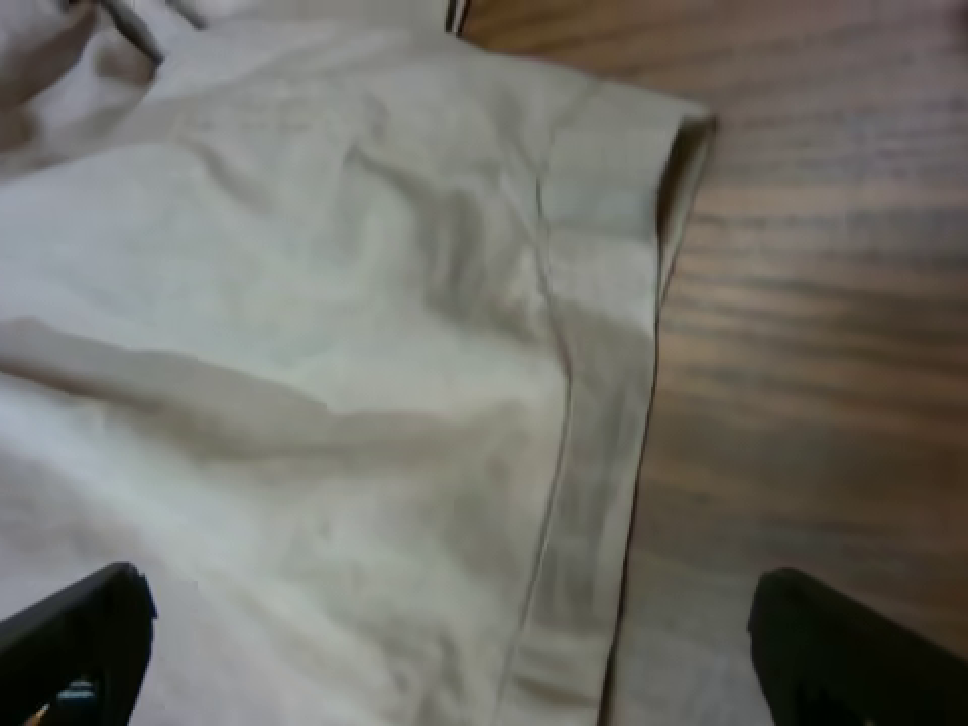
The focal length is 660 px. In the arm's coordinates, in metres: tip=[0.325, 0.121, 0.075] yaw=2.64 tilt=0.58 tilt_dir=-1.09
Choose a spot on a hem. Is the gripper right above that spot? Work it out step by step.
Hem: at (597, 464)
Going straight down, the gripper lands at: (613, 458)
Error right in the image ≈ -0.004 m
Error up in the image ≈ -0.002 m
Image right, in the arm's axes = (cos(yaw), sin(yaw)) = (cos(2.64), sin(2.64)) = (-0.877, 0.481)
Image up, in the arm's axes = (-sin(yaw), cos(yaw)) = (-0.481, -0.877)
Move = error right × image right + error up × image up = -0.004 × (-0.877, 0.481) + (-0.002) × (-0.481, -0.877) = (0.004, 0.000) m
Goal = tip + move = (0.325, 0.121) + (0.004, 0.000) = (0.329, 0.121) m
Length of the move = √(0.004² + 0.000²) = 0.004 m
Lined up (within 0.02 m)? 0.004 < 0.02, so yes
